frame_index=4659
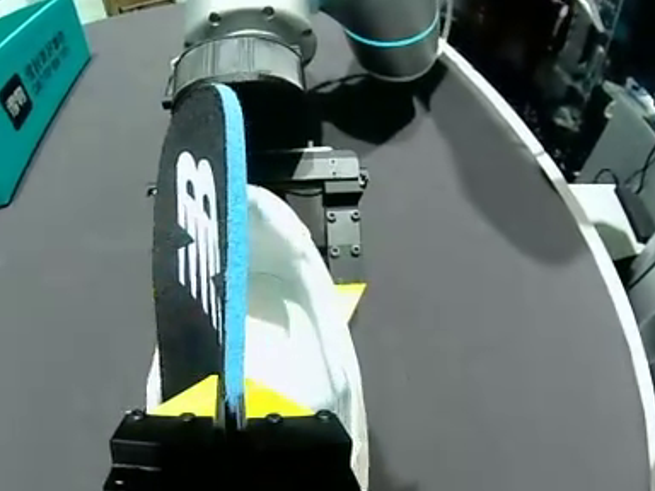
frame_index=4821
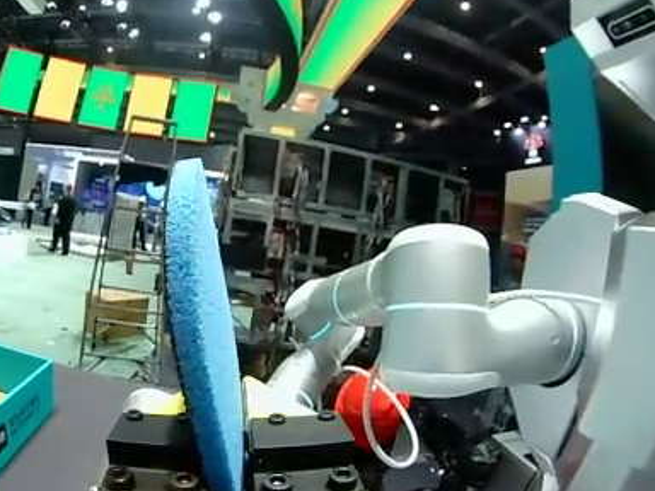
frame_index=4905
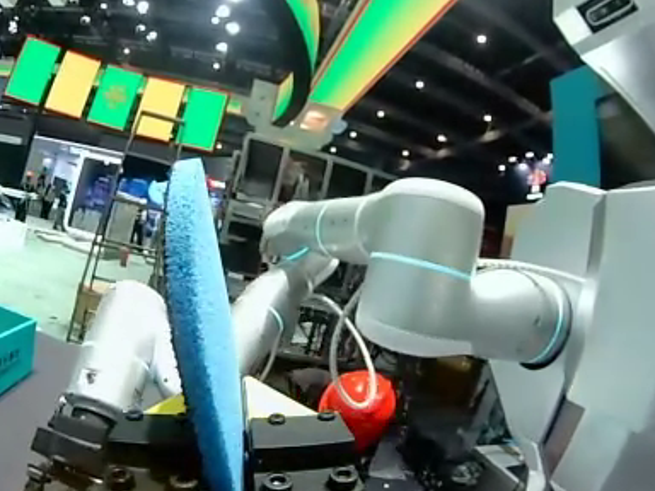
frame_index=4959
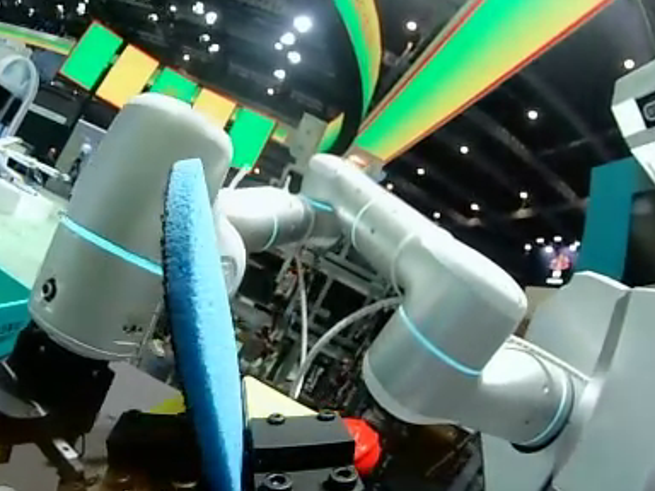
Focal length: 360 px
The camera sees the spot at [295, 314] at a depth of 2358 mm.
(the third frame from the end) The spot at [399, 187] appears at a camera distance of 2517 mm.
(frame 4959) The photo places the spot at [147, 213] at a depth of 203 mm.
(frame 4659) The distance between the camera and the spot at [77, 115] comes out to 362 mm.
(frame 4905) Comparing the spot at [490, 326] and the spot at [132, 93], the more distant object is the spot at [132, 93].
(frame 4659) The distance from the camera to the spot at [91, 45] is 501 mm.
